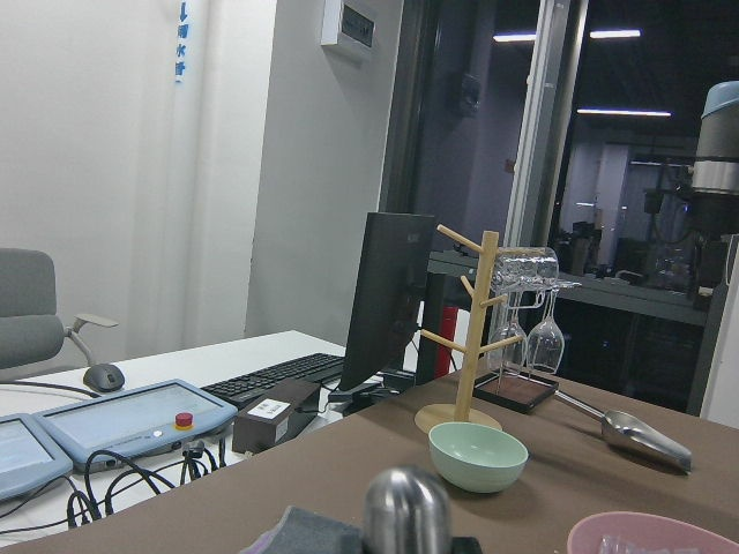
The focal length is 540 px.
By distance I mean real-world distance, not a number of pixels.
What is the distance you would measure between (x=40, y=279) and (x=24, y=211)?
1.148 ft

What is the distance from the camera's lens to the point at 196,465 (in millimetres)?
769

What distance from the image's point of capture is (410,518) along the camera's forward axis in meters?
0.153

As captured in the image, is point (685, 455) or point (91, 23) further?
point (91, 23)

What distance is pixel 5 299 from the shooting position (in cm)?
195.4

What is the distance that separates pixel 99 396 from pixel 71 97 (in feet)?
5.645

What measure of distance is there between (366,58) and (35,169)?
167.2 cm

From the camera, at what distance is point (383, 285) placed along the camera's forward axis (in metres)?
1.028

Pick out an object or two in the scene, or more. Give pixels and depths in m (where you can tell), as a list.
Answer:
- pale green bowl [478, 456]
- monitor [388, 296]: 1.063 m
- wooden stand [476, 335]: 0.880 m

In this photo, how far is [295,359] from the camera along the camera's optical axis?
1.501 m

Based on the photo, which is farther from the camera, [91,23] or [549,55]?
[91,23]

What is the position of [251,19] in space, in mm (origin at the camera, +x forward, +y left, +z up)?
(2339, 518, 1139)

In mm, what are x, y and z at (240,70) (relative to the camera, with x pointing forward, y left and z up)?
(2382, 574, 928)

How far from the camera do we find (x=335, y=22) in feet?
8.426

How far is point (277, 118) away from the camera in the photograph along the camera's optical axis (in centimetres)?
240.6

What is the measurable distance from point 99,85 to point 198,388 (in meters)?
1.856

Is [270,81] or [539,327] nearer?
[539,327]

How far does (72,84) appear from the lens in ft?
7.466
